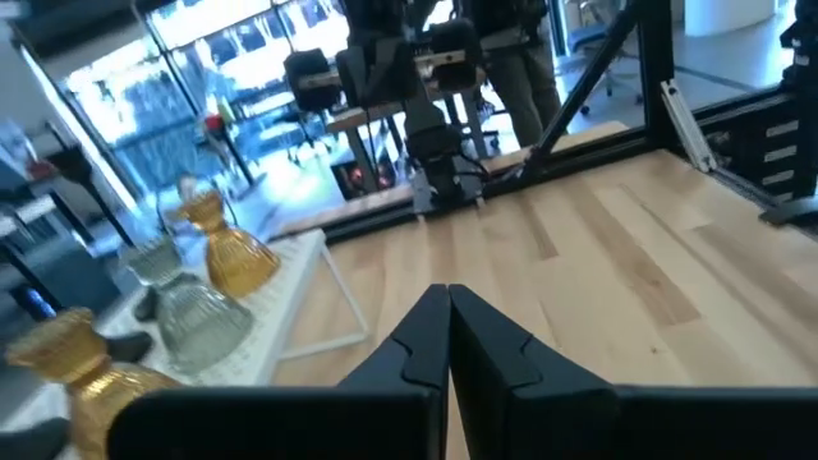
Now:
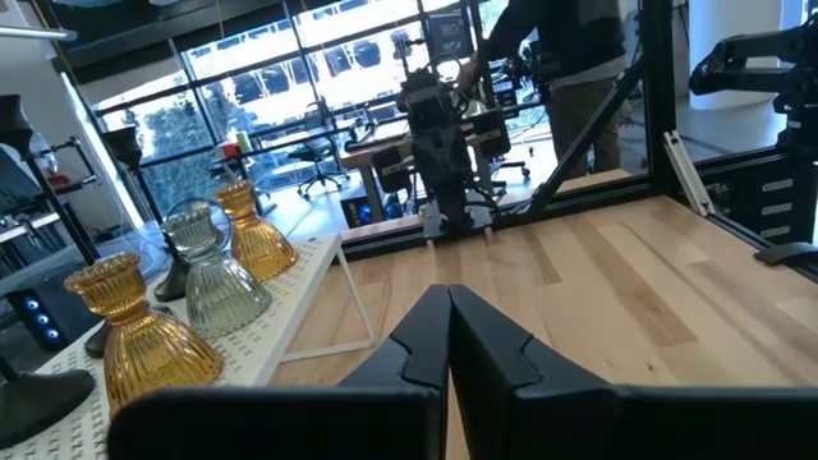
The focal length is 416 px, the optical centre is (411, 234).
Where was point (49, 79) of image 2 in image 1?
[10, 59]
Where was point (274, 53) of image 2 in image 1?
[246, 11]
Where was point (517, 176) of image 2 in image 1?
[508, 124]
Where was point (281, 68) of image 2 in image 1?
[255, 23]
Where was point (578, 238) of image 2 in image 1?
[574, 204]
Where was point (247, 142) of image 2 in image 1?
[229, 112]
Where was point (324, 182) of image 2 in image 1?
[312, 144]
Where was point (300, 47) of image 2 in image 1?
[273, 5]
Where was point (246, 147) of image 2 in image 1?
[228, 117]
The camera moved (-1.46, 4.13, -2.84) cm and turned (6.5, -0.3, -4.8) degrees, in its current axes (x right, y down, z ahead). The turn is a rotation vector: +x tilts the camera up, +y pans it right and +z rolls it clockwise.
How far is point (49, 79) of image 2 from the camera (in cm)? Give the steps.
Same point in image 1: (10, 59)
Lens distortion: small
Corrected for the turn = (10, 59) rotated by (-6.5, 0.3, 4.8) degrees = (45, 82)
Shift in x = 45 - 49 = -4 px, too small to triangulate
Depth ≈ 432.0 cm
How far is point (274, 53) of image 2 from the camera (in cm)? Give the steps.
Same point in image 1: (246, 11)
Lens distortion: small
Corrected for the turn = (246, 11) rotated by (-6.5, 0.3, 4.8) degrees = (273, 57)
Shift in y = 57 - 53 = 4 px, too small to triangulate
Depth ≈ 421.9 cm
